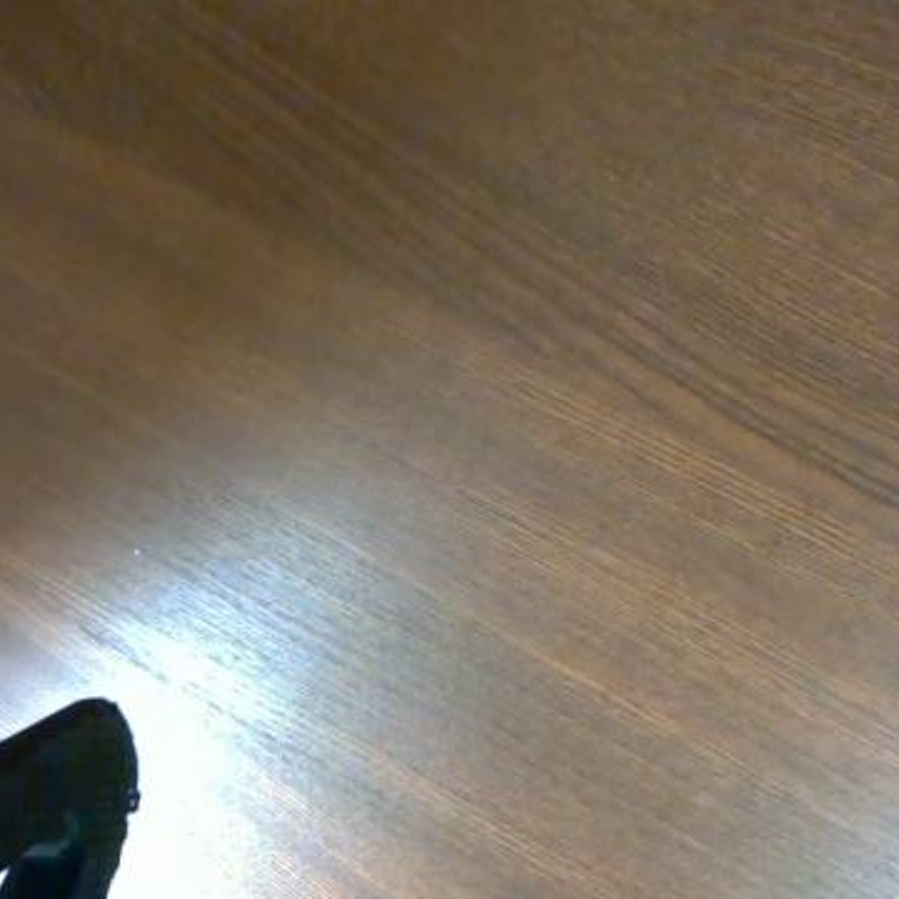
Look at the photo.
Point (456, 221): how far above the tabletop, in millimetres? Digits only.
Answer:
0
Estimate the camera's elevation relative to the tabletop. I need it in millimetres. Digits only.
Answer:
280
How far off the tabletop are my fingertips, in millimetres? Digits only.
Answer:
194
